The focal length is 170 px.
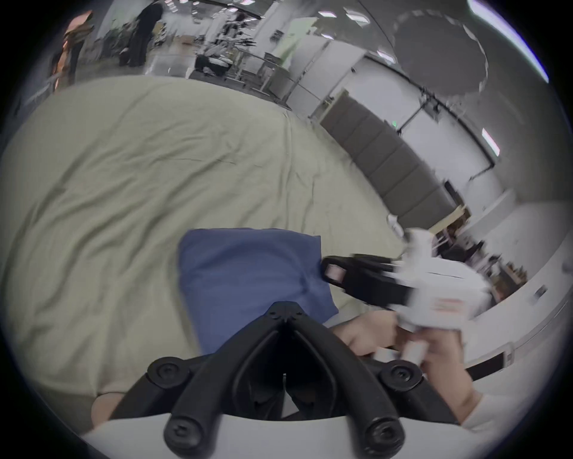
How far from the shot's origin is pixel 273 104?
36.40 inches

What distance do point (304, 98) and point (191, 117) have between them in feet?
10.20

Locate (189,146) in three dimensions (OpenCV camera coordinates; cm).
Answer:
(-22.0, -18.9, 31.4)

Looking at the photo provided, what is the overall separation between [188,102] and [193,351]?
0.70 metres

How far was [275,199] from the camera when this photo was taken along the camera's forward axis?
368 millimetres

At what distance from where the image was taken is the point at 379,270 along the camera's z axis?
176mm

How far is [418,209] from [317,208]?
0.74 m

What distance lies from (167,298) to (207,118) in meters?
0.52

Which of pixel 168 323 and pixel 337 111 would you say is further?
pixel 337 111

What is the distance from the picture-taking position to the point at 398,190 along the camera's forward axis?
853 mm

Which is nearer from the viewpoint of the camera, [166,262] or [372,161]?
[166,262]

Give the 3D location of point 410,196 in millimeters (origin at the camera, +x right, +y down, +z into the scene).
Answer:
(714, -195, 799)

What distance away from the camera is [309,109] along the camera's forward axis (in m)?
2.50

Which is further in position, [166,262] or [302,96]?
[302,96]

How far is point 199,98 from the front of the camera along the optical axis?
1.577ft

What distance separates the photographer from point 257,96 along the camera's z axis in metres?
2.58

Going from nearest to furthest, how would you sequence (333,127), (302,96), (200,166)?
(200,166), (333,127), (302,96)

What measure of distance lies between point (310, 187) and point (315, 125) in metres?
0.89

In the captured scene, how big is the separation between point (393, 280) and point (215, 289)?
20.1cm

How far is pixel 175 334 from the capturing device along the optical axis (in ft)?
0.47

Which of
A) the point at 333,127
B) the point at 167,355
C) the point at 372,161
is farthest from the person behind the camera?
the point at 333,127

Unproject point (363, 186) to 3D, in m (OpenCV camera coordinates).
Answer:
(0.404, -0.231, 0.822)

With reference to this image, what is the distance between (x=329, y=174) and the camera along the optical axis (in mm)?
647
